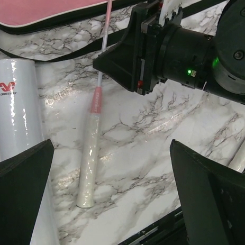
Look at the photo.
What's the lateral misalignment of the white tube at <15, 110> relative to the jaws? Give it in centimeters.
13.6 left

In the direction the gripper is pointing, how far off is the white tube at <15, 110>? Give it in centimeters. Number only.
11.0

